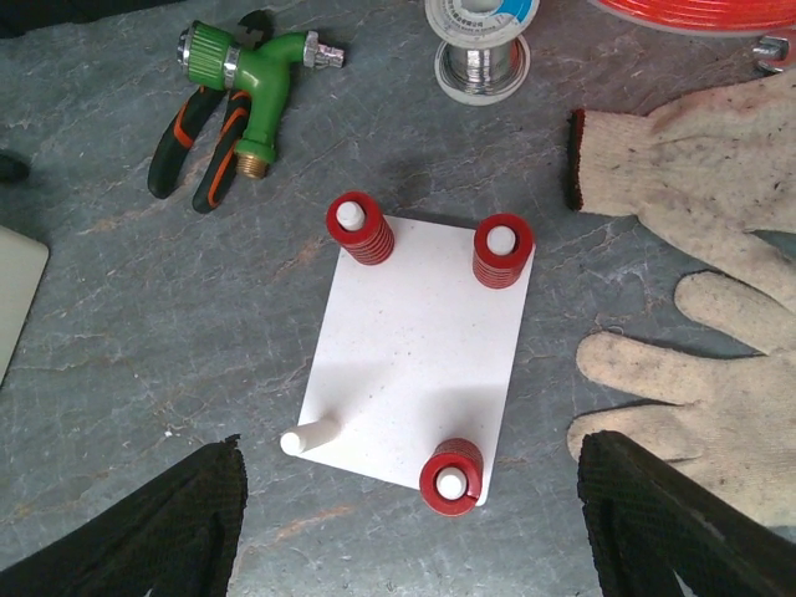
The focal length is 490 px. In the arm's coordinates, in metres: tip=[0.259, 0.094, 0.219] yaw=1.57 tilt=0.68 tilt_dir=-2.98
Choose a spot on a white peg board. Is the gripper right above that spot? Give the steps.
White peg board: at (417, 348)
Spot straight below the gripper: (446, 416)
Offset right in the picture ≈ -0.017 m
Offset up in the picture ≈ 0.041 m
Picture right, in the arm's axes = (cos(yaw), sin(yaw)) = (cos(1.57), sin(1.57)) = (0.001, 1.000)
Picture up, in the arm's axes = (-sin(yaw), cos(yaw)) = (-1.000, 0.001)
Move = offset right * picture right + offset up * picture up = -0.017 * (0.001, 1.000) + 0.041 * (-1.000, 0.001) = (-0.041, -0.017) m
Target = tip + move = (0.259, 0.094) + (-0.041, -0.017) = (0.218, 0.077) m
Length of the move = sqrt((-0.041)^2 + (-0.017)^2) = 0.044 m
Lined up (within 0.02 m)? 0.044 >= 0.02, so no
